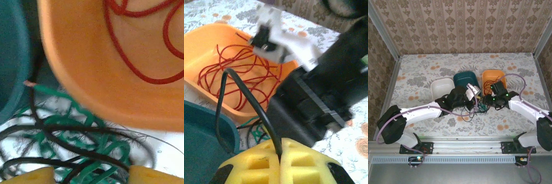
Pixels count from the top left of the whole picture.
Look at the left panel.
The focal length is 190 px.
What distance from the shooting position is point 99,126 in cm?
14.6

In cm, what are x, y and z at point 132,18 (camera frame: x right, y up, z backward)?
(2.8, 5.2, -13.8)

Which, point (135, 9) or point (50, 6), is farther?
point (135, 9)

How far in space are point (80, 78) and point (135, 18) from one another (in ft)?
0.231

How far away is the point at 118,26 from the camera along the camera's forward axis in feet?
0.467

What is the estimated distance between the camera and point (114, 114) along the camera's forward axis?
84mm

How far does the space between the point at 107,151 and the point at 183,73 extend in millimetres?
76

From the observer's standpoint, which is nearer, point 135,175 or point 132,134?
point 135,175

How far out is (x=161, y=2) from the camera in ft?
0.428

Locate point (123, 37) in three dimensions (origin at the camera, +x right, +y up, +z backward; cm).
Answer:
(2.2, 3.9, -14.2)

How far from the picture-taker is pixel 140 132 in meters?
0.145

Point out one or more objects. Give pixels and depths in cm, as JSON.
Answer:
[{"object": "orange bin", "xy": [93, 78], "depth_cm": 10.8}]

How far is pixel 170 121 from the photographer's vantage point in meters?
0.075

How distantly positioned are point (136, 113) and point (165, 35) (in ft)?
0.198

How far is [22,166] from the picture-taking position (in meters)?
0.187

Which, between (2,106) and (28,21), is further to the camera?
(2,106)

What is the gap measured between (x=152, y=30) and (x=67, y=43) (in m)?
0.065

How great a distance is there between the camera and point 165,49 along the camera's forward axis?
0.431 feet
